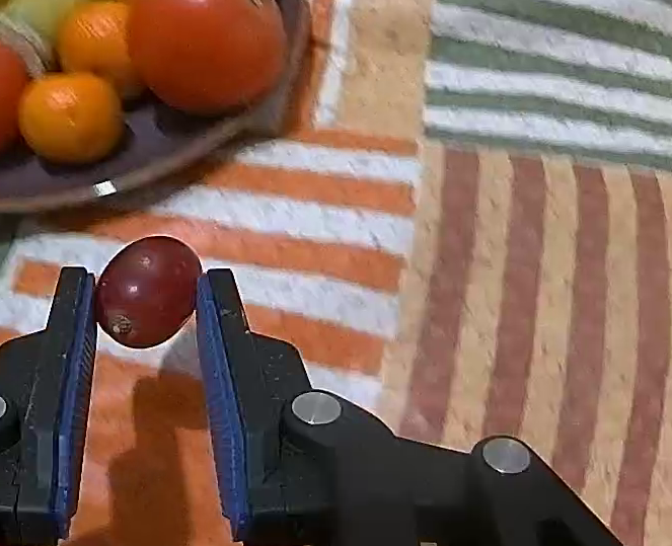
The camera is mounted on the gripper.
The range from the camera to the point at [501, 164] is 20 centimetres.
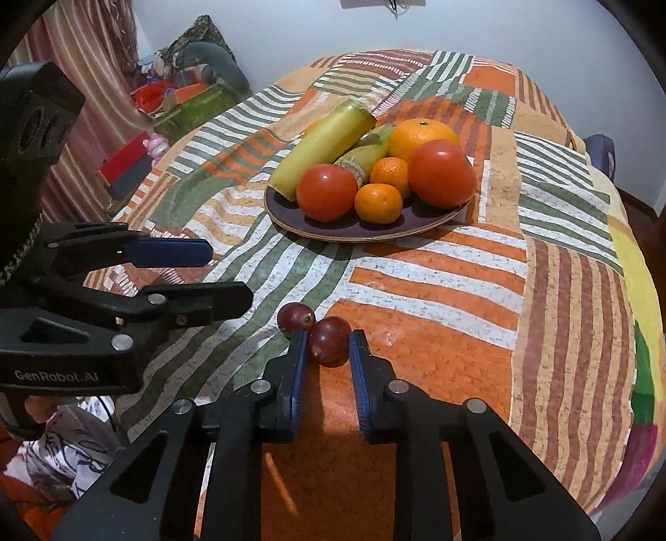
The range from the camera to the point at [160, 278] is 20 centimetres.
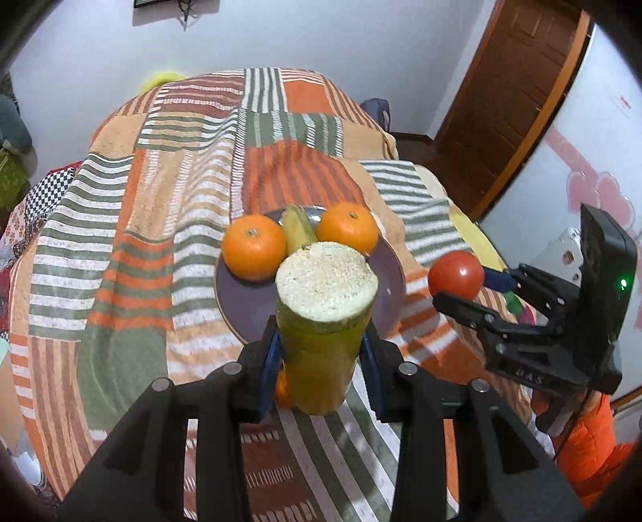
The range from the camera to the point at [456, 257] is 17 centimetres.
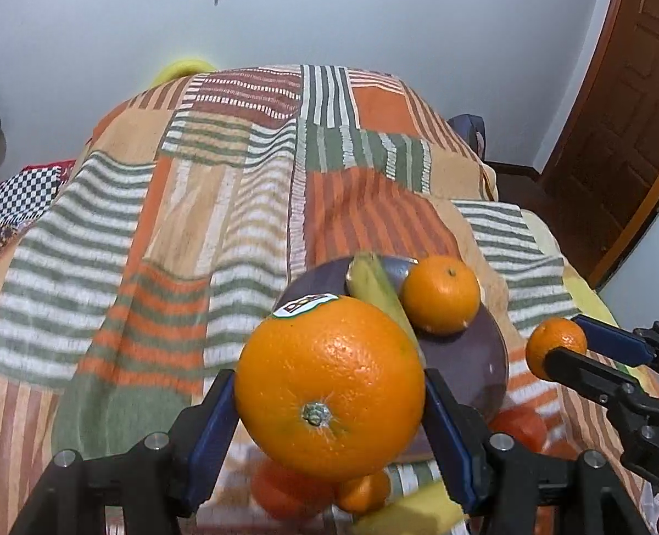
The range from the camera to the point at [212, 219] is 35 centimetres.
